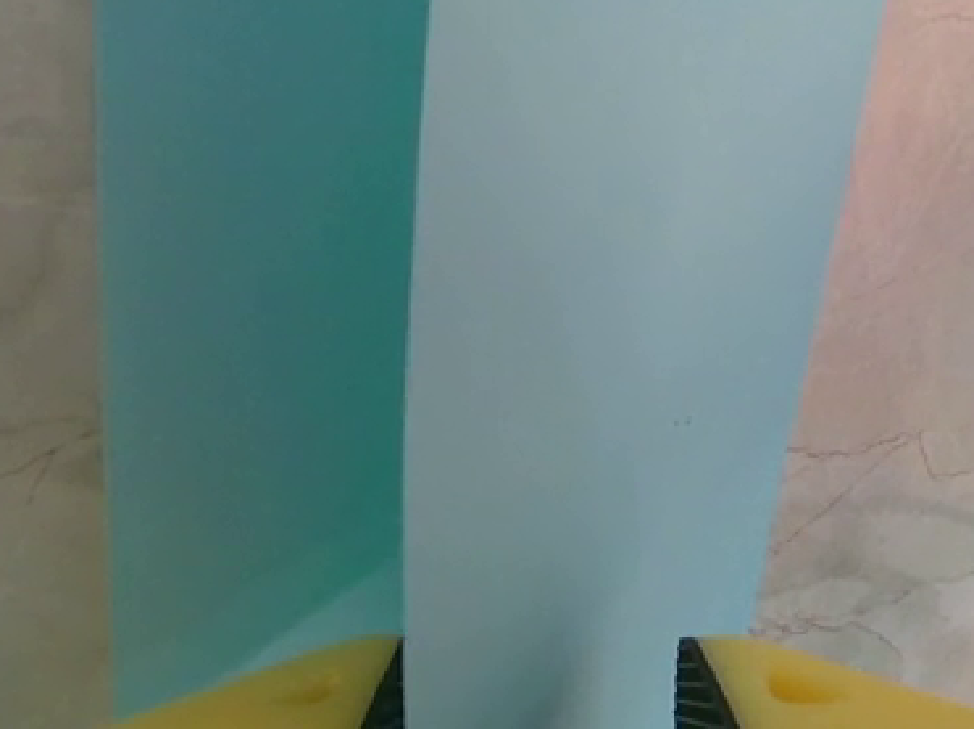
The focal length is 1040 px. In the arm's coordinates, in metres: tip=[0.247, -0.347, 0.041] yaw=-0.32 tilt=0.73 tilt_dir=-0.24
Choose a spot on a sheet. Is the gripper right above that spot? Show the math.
Sheet: pixel (635, 190)
Going straight down, the gripper lands at: (402, 567)
Offset right in the picture ≈ 0.023 m
Offset up in the picture ≈ 0.038 m
Picture right, in the arm's axes = (cos(yaw), sin(yaw)) = (cos(-0.32), sin(-0.32)) = (0.949, -0.315)
Picture up, in the arm's axes = (-sin(yaw), cos(yaw)) = (0.315, 0.949)
Move = offset right * picture right + offset up * picture up = 0.023 * (0.949, -0.315) + 0.038 * (0.315, 0.949) = (0.034, 0.029) m
New position = tip + move = (0.247, -0.347) + (0.034, 0.029) = (0.281, -0.318) m
Distance to move = sqrt(0.034^2 + 0.029^2) = 0.045 m
Lined up (within 0.02 m)? 0.045 >= 0.02, so no
